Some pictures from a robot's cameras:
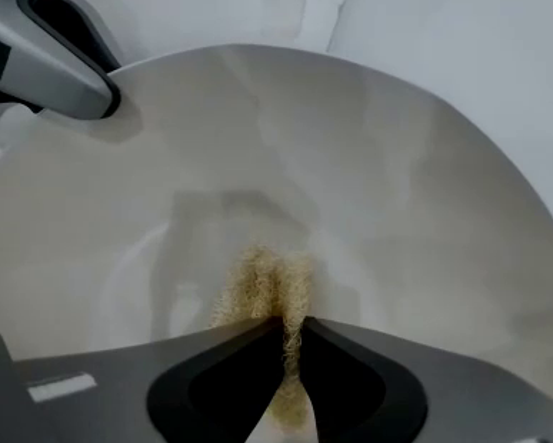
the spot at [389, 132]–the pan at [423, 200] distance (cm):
4.3
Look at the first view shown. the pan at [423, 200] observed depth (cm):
10.2
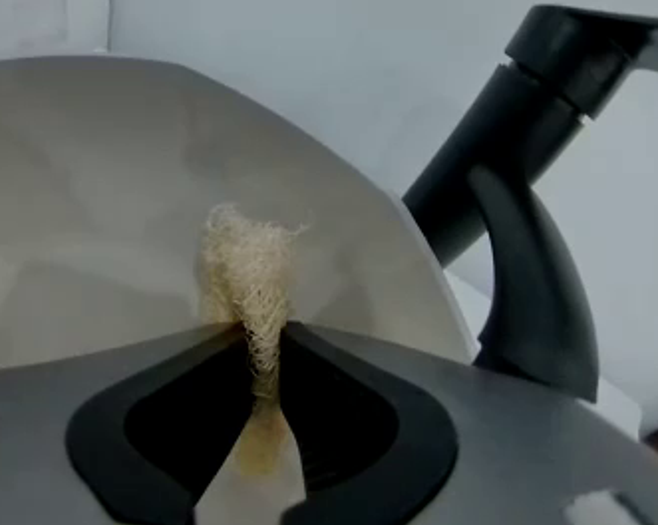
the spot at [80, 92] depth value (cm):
9.9
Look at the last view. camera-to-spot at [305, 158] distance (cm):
12.5
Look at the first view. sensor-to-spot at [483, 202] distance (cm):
7.6
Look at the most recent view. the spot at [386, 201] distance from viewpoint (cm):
11.7
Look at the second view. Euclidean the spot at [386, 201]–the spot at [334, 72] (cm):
13.5
